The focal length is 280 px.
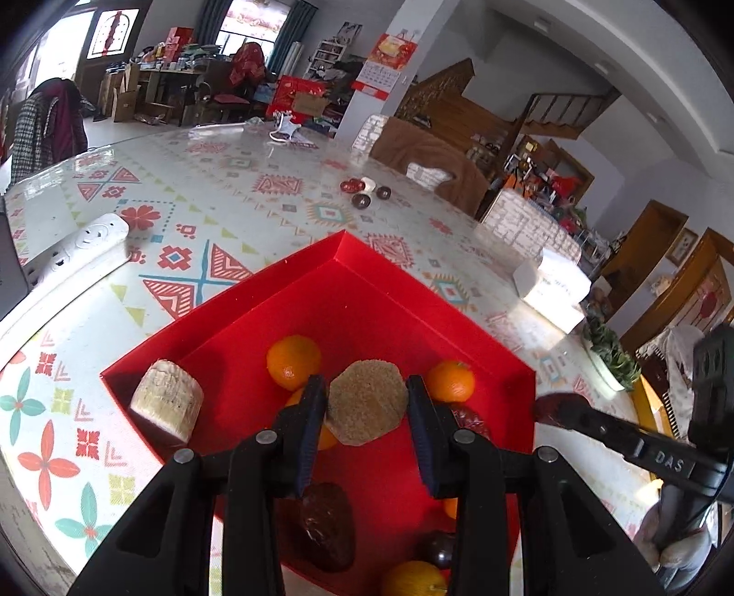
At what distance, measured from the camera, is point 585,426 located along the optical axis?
0.446ft

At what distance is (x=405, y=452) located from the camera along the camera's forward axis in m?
0.165

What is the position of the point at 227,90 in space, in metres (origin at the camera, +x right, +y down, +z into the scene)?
(-1.563, -2.469, 2.178)

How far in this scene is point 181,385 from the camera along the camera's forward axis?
0.349 feet

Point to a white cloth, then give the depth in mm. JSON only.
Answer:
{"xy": [220, 220], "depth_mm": 253}

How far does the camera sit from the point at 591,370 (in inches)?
15.65

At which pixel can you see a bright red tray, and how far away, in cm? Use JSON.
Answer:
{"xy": [293, 293], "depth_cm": 22.2}

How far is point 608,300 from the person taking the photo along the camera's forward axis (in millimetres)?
2598

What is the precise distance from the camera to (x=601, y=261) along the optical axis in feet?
9.488

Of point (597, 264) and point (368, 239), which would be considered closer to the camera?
point (368, 239)

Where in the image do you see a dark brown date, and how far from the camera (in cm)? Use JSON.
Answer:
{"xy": [327, 527], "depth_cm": 9.5}

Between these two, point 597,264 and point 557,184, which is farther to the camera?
point 597,264

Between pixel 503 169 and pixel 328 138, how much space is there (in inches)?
95.60

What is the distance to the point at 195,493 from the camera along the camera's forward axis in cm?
5.3

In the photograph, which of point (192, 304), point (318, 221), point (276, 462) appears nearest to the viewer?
point (276, 462)

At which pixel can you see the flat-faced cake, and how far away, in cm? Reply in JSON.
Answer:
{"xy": [367, 401], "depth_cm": 10.6}

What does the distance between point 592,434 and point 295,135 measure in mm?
763

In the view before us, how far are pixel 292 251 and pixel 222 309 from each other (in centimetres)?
12.3

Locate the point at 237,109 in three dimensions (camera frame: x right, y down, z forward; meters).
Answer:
(-1.454, -2.260, 2.363)

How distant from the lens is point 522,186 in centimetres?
224.3

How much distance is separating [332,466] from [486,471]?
0.105 metres

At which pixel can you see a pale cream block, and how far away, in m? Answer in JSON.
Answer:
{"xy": [167, 406], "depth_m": 0.095}
